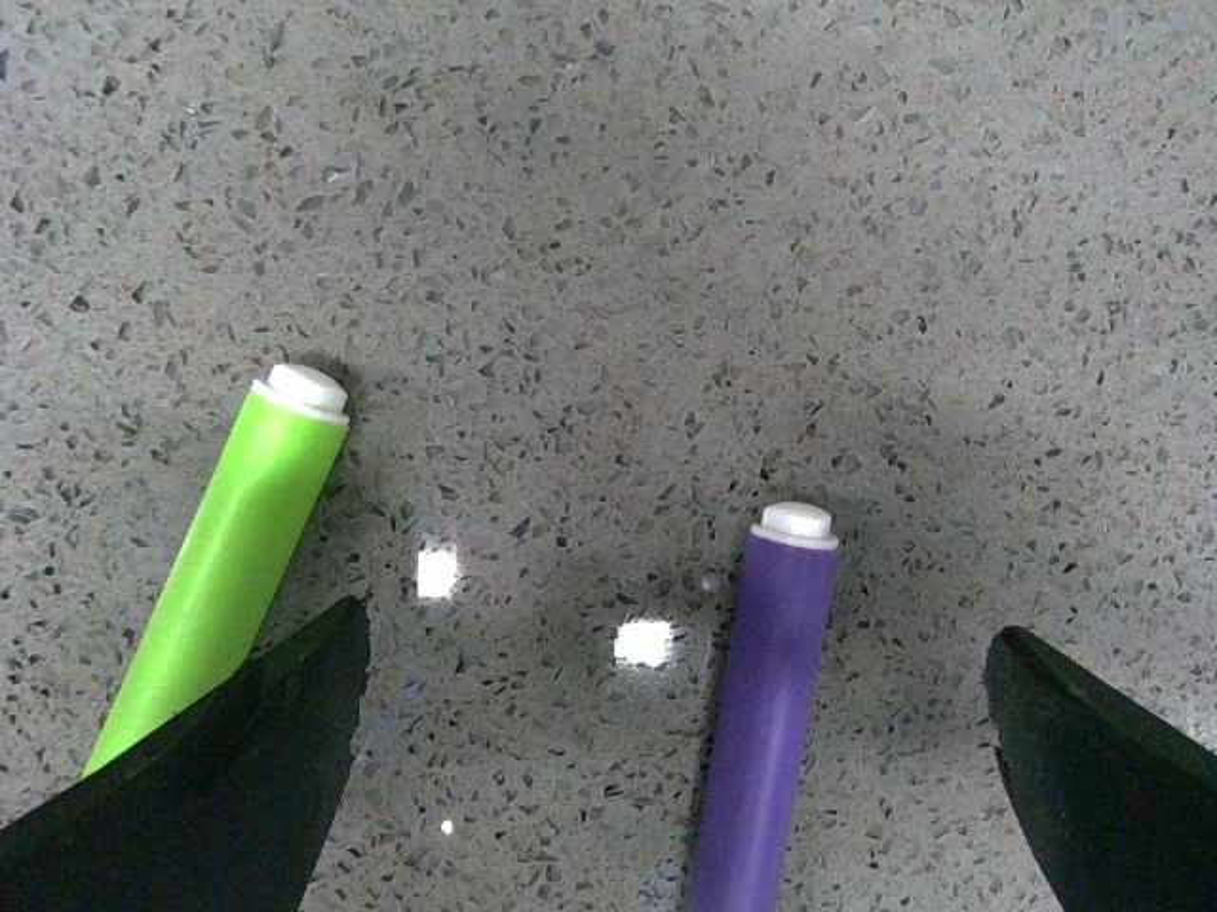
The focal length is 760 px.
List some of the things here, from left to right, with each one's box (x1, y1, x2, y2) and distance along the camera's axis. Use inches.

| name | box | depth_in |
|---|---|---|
| green marker | [86, 365, 350, 775] | 4.3 |
| purple marker | [690, 504, 839, 912] | 4.9 |

